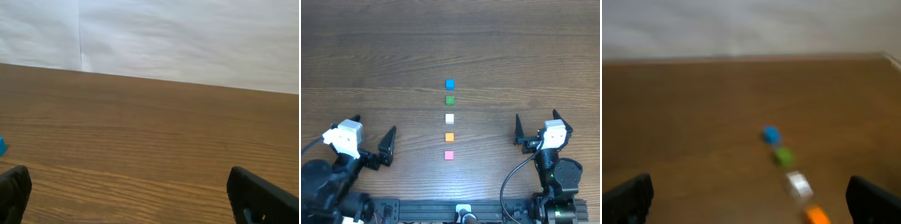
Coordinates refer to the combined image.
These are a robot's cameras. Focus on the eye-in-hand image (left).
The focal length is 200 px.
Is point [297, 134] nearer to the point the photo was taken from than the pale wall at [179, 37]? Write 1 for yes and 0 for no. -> 1
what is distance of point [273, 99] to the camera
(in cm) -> Around 59.8 cm.
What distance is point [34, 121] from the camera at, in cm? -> I'd say 39.2 cm.
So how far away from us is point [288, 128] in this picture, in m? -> Somewhere near 0.474 m.
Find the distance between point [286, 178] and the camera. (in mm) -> Maybe 345 mm.
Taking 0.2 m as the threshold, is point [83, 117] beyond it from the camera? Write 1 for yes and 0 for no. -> 1
